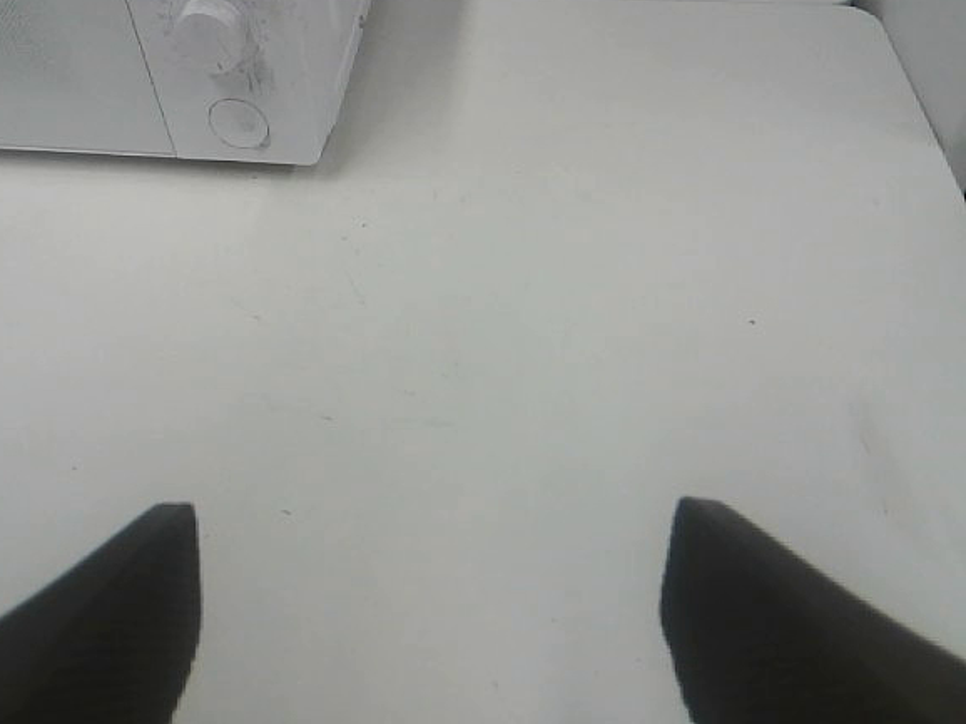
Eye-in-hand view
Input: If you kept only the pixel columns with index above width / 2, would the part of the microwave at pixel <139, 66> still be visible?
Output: no
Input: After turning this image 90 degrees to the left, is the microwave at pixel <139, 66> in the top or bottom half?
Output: bottom
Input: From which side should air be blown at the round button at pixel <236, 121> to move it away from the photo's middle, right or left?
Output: right
